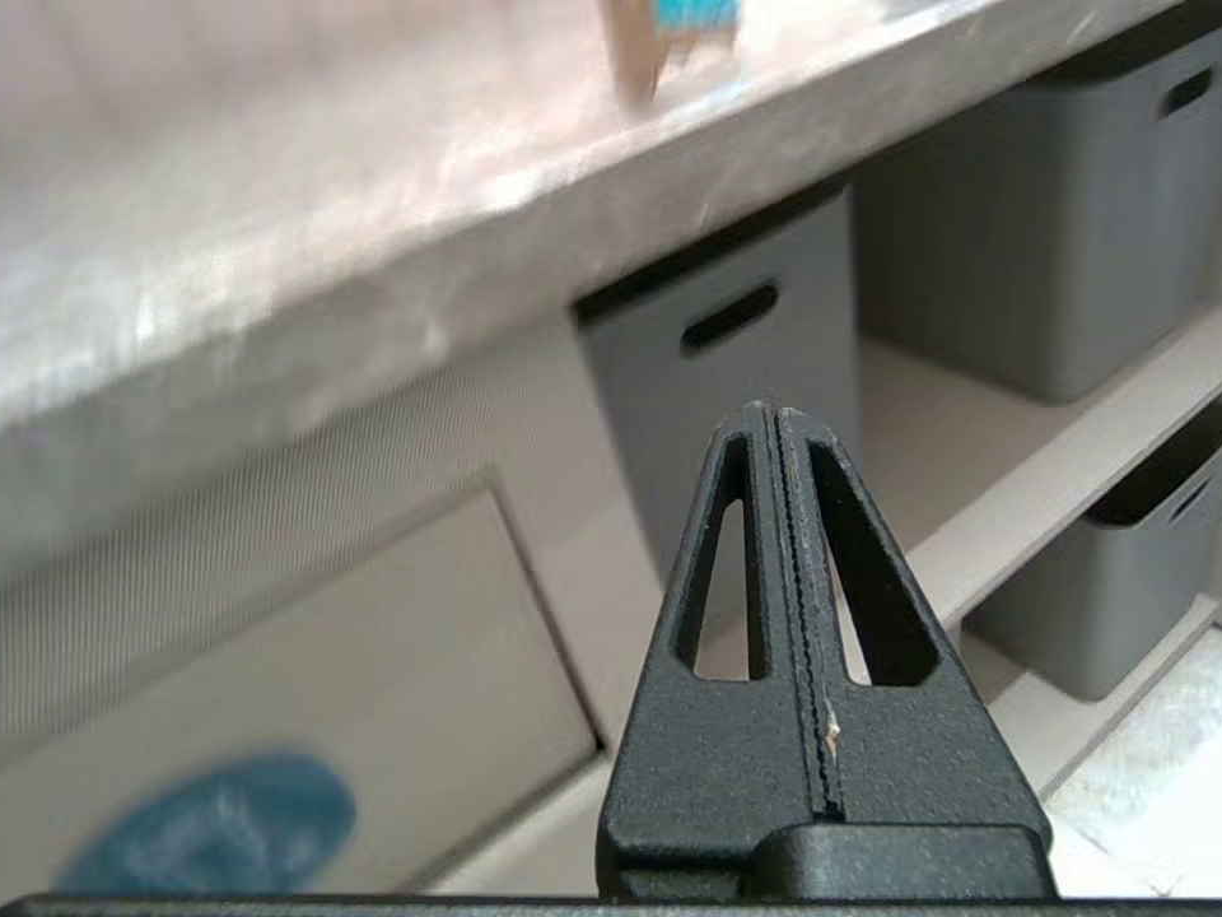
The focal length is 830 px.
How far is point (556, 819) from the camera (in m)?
0.437
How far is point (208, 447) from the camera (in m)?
0.228
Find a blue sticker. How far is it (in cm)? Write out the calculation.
Position in the image: (238, 832)
Edges: (113, 823), (354, 823)
Span in pixels = 354 - 113 = 241 px
True span ~ 9.5 cm
Distance = focal length * true span / span in pixels = 830 * 9.5 / 241 = 32.7 cm
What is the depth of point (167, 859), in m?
0.319
